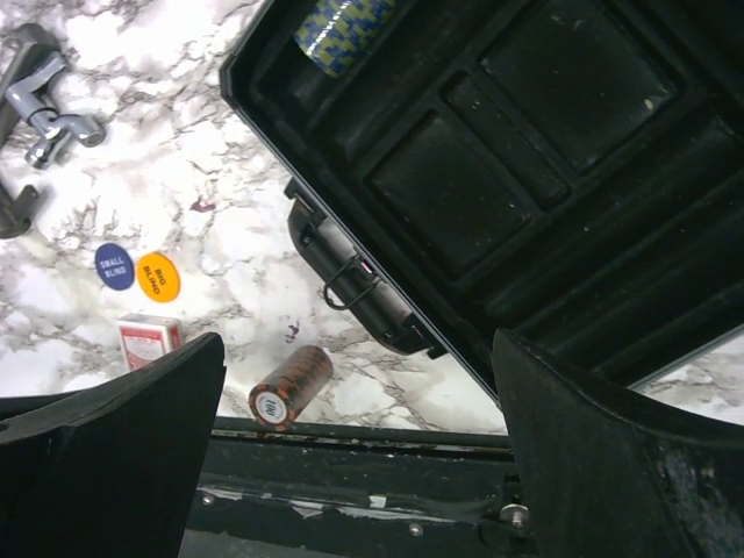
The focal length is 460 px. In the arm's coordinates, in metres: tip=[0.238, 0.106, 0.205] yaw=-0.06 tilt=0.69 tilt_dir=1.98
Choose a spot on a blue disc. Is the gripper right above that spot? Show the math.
Blue disc: pixel (114, 266)
Spot straight below the gripper: (461, 243)
Gap right in the image ≈ -0.339 m
Gap up in the image ≈ -0.038 m
Image right, in the arm's axes = (cos(yaw), sin(yaw)) = (cos(-0.06), sin(-0.06)) = (0.998, -0.060)
Image up, in the arm's axes = (-sin(yaw), cos(yaw)) = (0.060, 0.998)
Move = gap right * image right + gap up * image up = -0.339 * (0.998, -0.060) + (-0.038) * (0.060, 0.998) = (-0.341, -0.018) m
New position = tip + move = (0.238, 0.106) + (-0.341, -0.018) = (-0.103, 0.088) m
Length of the move = sqrt((-0.341)^2 + (-0.018)^2) = 0.341 m
Lined up (within 0.02 m)? 0.341 >= 0.02, so no
